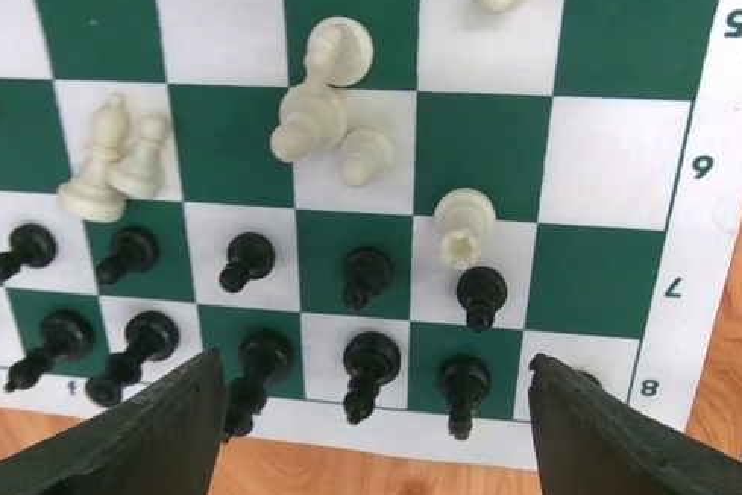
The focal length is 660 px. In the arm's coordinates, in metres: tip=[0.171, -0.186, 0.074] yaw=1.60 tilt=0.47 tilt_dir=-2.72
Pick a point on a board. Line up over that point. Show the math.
Board: pixel (578, 104)
Going straight down, the gripper lands at: (417, 256)
Gap right in the picture ≈ 0.042 m
Gap up in the picture ≈ 0.049 m
Picture right, in the arm's axes = (cos(yaw), sin(yaw)) = (cos(1.60), sin(1.60)) = (-0.029, 1.000)
Picture up, in the arm's axes = (-sin(yaw), cos(yaw)) = (-1.000, -0.029)
Move = gap right · picture right + gap up · picture up = 0.042 · (-0.029, 1.000) + 0.049 · (-1.000, -0.029) = (-0.050, 0.041) m
Target = tip + move = (0.171, -0.186) + (-0.050, 0.041) = (0.121, -0.145) m
Distance to move = √((-0.050)² + 0.041²) = 0.065 m
Lined up before moving (within 0.02 m)? 0.065 ≥ 0.02, so no
